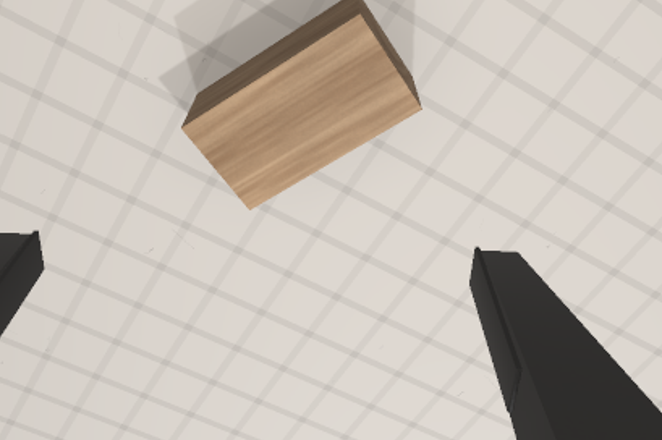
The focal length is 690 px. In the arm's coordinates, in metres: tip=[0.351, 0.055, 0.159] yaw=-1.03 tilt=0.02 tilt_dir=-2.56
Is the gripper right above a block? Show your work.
Block: at (303, 102)
Going straight down, the gripper lands at: (297, 24)
Gap right in the picture ≈ 0.004 m
Gap up in the picture ≈ -0.019 m
Picture right, in the arm's axes = (cos(yaw), sin(yaw)) = (cos(-1.03), sin(-1.03)) = (0.515, -0.857)
Picture up, in the arm's axes = (-sin(yaw), cos(yaw)) = (0.857, 0.515)
Move = gap right × picture right + gap up × picture up = 0.004 × (0.515, -0.857) + (-0.019) × (0.857, 0.515) = (-0.014, -0.013) m
New position = tip + move = (0.351, 0.055) + (-0.014, -0.013) = (0.337, 0.042) m
Distance to move = √((-0.014)² + (-0.013)²) = 0.019 m
Lined up (within 0.02 m)? 0.019 < 0.02, so yes
